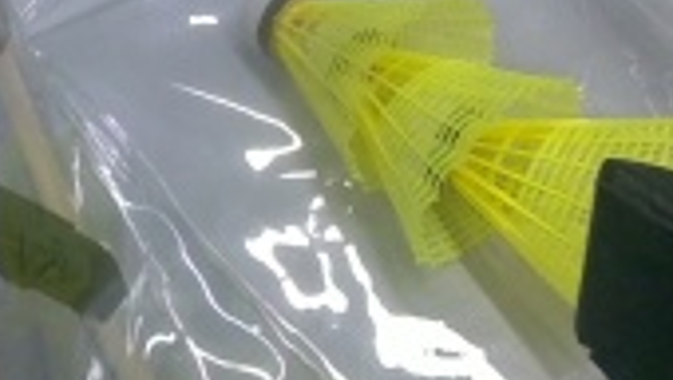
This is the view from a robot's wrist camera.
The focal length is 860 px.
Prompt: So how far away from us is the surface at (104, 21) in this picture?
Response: Roughly 31.5 cm from the viewpoint.

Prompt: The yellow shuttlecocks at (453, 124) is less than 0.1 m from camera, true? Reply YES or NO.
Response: NO

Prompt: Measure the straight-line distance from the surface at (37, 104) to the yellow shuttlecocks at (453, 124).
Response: I get 14.5 cm.

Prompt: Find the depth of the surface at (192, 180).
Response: The camera is 28.6 cm from the surface at (192, 180).

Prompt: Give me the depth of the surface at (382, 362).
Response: The camera is 26.3 cm from the surface at (382, 362).

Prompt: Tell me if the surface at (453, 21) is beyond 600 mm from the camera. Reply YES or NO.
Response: NO

